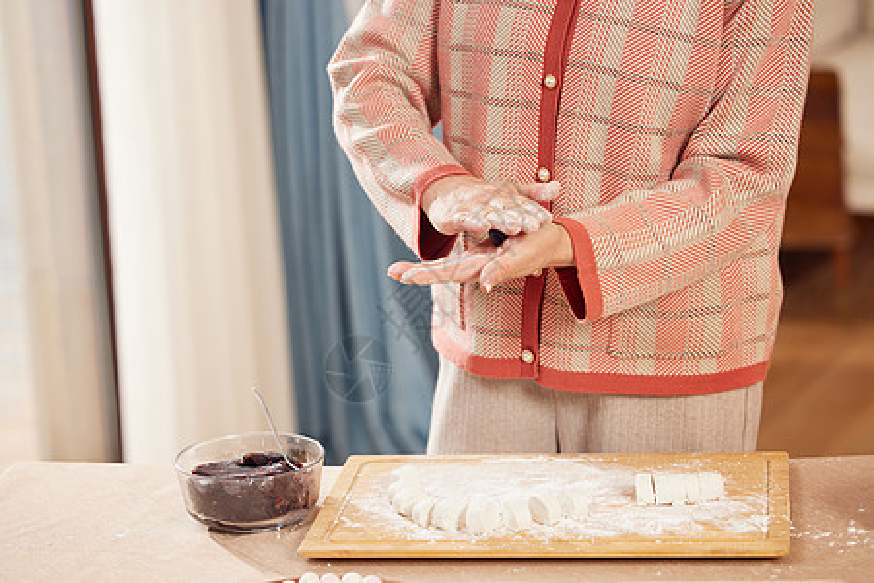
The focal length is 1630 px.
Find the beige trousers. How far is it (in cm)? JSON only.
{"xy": [583, 420], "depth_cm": 191.3}
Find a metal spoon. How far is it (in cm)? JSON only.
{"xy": [272, 428], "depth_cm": 167.8}
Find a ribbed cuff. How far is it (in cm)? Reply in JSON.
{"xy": [581, 273], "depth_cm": 174.0}
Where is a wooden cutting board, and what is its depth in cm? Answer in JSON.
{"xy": [566, 539], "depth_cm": 158.6}
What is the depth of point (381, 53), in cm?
195.2
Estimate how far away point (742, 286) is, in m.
1.882
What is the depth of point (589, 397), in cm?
190.2
